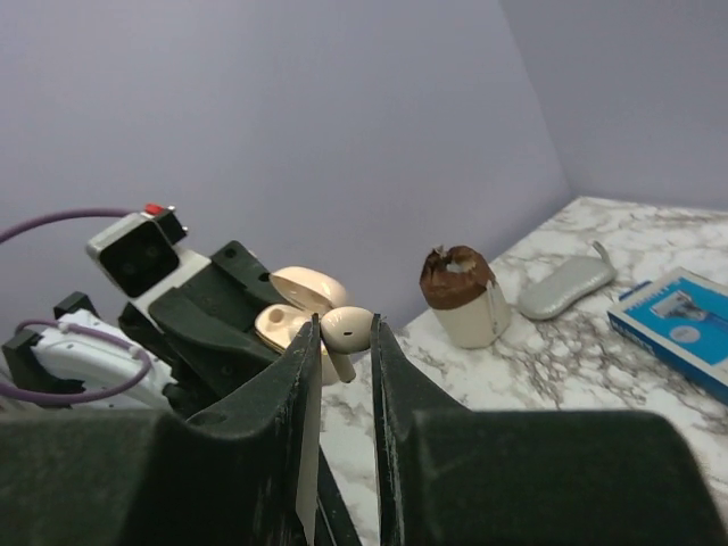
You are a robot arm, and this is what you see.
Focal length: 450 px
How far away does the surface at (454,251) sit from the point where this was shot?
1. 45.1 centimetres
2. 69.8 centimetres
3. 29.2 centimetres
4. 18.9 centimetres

2. 69.8 centimetres

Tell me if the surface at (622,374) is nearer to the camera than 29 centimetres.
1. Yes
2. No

2. No

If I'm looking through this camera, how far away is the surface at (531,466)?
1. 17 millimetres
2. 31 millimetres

2. 31 millimetres

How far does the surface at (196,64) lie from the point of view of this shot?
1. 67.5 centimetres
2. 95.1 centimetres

1. 67.5 centimetres

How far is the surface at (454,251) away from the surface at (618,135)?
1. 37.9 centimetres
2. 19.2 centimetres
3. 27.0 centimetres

1. 37.9 centimetres

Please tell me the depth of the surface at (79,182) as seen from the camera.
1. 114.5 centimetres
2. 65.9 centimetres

2. 65.9 centimetres

